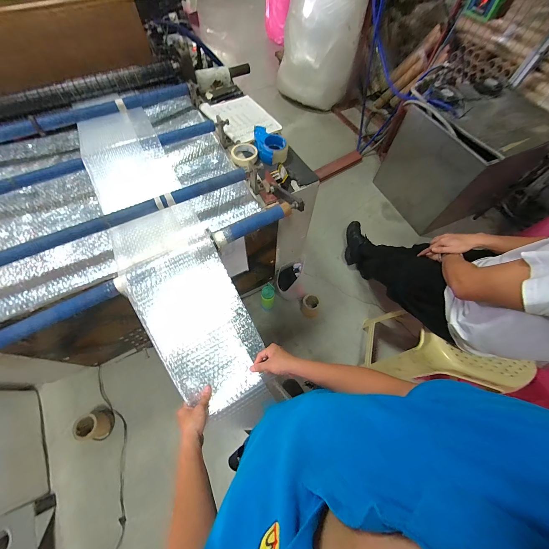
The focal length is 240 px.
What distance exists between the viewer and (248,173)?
0.738m

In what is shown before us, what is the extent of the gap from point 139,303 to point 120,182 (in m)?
0.409

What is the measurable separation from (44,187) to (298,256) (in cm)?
101.9

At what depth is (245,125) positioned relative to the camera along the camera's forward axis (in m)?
0.959

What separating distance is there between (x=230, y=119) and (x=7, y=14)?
2.532ft

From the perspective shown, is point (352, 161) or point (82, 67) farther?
point (352, 161)

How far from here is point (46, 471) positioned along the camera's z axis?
106.4cm

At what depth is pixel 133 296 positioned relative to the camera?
556 millimetres

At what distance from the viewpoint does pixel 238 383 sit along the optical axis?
0.574 m

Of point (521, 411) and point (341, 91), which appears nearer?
point (521, 411)

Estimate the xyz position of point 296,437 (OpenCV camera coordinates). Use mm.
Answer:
(25, 188, 275)

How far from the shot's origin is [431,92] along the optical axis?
144.7 centimetres

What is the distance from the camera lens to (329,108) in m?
2.312

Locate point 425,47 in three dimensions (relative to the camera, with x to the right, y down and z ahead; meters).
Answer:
(1.175, -1.769, 1.851)

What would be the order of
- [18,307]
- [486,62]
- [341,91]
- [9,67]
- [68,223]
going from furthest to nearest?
1. [341,91]
2. [486,62]
3. [9,67]
4. [68,223]
5. [18,307]

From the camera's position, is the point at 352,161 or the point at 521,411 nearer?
the point at 521,411

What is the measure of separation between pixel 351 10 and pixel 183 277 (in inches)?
93.36

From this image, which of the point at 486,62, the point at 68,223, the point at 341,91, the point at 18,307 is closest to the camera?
the point at 18,307

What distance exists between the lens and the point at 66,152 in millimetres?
896

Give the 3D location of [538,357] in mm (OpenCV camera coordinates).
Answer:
(626, 197, 564)

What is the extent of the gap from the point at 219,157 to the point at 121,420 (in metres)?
1.290

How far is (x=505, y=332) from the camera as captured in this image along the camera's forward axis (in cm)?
54.2

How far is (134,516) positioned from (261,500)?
129.1 cm
